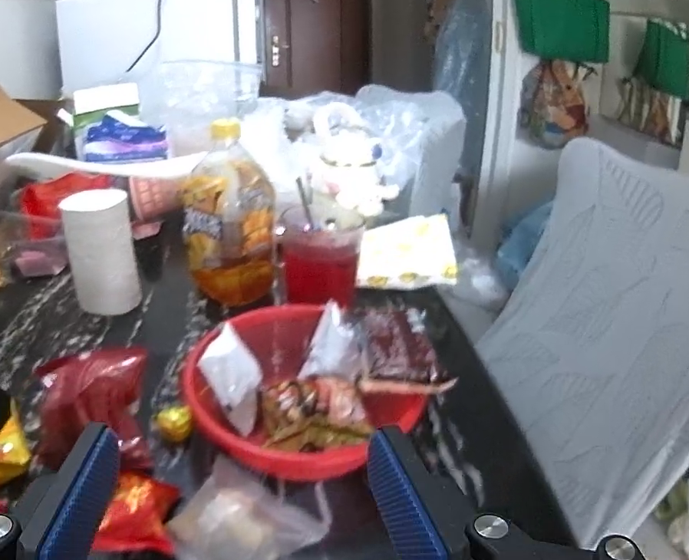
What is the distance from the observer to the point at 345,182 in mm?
629

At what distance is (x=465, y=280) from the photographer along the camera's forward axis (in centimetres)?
193.6

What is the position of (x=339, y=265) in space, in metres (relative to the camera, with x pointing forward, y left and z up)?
(0.462, 0.005, 0.015)

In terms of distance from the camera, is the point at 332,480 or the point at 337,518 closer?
the point at 337,518

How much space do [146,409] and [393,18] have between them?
3.635 m

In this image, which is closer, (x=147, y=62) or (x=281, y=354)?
(x=281, y=354)

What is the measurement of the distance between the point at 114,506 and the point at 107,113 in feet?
2.119

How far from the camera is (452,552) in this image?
0.234 ft

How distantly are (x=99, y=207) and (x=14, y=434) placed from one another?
0.803ft

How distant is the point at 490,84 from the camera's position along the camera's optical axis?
6.207 ft

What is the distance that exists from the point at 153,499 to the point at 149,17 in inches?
42.71

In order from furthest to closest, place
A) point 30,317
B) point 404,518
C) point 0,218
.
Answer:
1. point 0,218
2. point 30,317
3. point 404,518

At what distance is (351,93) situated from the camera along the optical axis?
12.771 ft

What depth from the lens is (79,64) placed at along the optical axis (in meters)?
0.958

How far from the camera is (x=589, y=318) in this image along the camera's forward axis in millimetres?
580

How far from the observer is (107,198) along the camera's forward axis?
17.58 inches

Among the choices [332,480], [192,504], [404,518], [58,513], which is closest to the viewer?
[58,513]

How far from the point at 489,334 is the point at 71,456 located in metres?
0.737

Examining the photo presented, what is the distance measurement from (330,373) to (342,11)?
3928 mm

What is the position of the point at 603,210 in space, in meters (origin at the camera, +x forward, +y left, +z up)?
(0.598, -0.374, 0.100)

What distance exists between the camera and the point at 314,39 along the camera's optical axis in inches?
142.31

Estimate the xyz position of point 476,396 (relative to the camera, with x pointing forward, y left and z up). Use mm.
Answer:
(417, -125, -105)

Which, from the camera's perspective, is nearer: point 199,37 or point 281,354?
point 281,354
